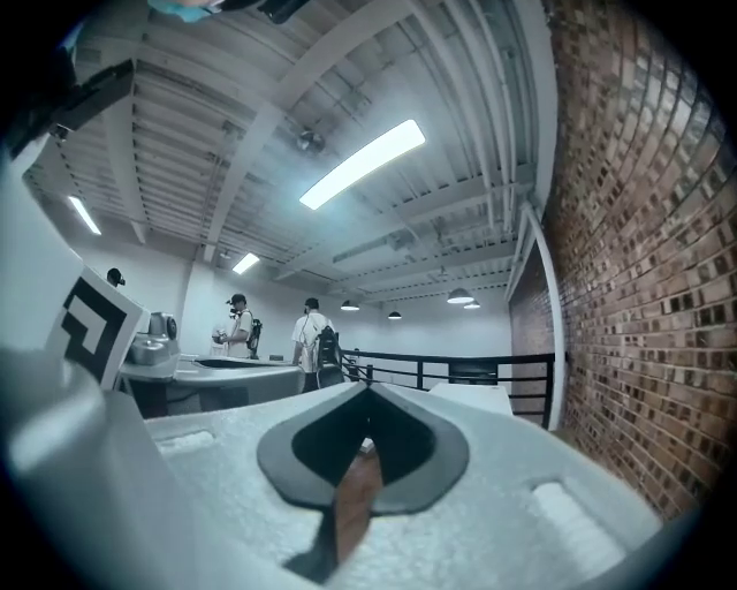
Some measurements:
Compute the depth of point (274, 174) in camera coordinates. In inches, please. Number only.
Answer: 66.4
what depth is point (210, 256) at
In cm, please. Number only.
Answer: 289.6
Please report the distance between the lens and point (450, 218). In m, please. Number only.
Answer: 2.481
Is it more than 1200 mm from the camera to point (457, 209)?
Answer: Yes.
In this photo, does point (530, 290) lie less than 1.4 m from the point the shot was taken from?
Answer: No.
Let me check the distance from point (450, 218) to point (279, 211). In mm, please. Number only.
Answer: 2692
